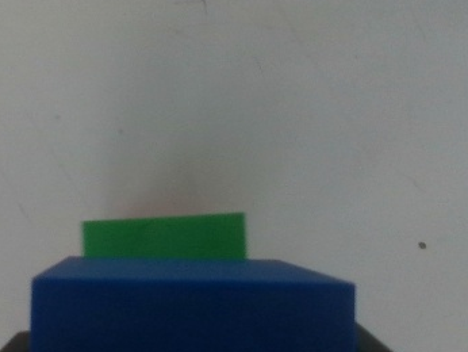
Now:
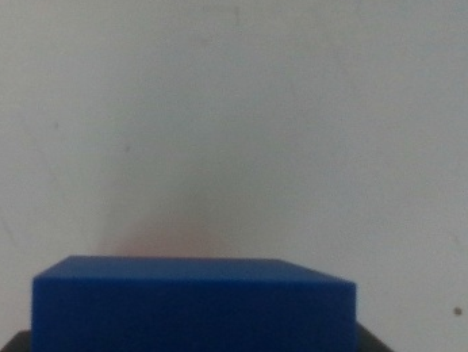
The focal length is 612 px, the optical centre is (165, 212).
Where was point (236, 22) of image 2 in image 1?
[203, 14]
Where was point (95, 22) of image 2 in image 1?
[81, 26]
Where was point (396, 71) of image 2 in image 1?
[347, 42]
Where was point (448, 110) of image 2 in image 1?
[395, 71]
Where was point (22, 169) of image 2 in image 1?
[30, 158]
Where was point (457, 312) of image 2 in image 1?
[422, 246]
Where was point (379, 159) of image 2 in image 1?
[339, 119]
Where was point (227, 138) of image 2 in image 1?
[206, 114]
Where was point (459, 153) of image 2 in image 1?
[409, 108]
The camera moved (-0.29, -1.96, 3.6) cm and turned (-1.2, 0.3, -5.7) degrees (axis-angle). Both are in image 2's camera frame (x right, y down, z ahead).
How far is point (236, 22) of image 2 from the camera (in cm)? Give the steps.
Same point in image 1: (203, 14)
Lens distortion: small
Without the rotation = (203, 14) rotated by (1.2, -0.3, 5.7) degrees = (220, 4)
Parallax in y = 4 − 22 = -18 px
Pixels from centre = 4 − 212 = -208 px
Depth = (focal length × move down − pixels from centre × move ahead) ÷ parallax = (612 × (-1.96) − (-208) × 3.6) ÷ (-18) = (-1199.52 − (-748.8)) ÷ (-18) = -450.72 ÷ (-18) = 25.0 cm
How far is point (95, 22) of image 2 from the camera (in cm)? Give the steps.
Same point in image 1: (81, 26)
Lens distortion: small
Without the rotation = (81, 26) rotated by (1.2, -0.3, 5.7) degrees = (97, 4)
Parallax in y = 4 − 22 = -18 px
Pixels from centre = 4 − 212 = -208 px
Depth = (focal length × move down − pixels from centre × move ahead) ÷ parallax = (612 × (-1.96) − (-208) × 3.6) ÷ (-18) = (-1199.52 − (-748.8)) ÷ (-18) = -450.72 ÷ (-18) = 25.0 cm
